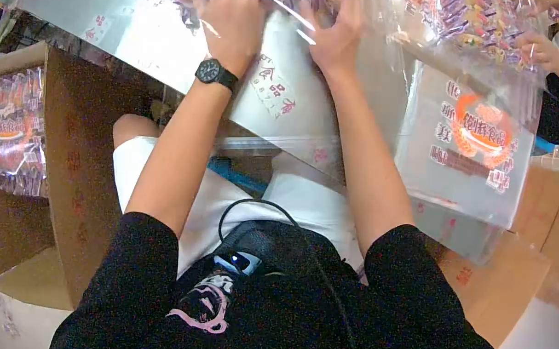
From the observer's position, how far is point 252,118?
1.355ft

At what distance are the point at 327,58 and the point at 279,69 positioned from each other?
7.7 cm

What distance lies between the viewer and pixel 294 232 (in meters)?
0.487

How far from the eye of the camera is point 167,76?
384 mm

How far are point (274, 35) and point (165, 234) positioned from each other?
32.5 cm

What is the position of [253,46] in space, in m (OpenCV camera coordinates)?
(-0.033, -0.179, 0.369)

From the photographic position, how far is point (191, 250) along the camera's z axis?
0.471 m

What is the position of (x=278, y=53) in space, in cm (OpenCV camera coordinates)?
(0.2, -18.2, 40.1)

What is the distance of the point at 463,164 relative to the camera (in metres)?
0.452

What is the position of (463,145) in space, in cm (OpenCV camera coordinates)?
(34.6, -4.5, 44.6)

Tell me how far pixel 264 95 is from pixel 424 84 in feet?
0.906

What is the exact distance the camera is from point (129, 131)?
1.667 feet

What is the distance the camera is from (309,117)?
0.416m

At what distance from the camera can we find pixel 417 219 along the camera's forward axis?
473 millimetres

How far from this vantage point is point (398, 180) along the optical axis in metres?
0.335
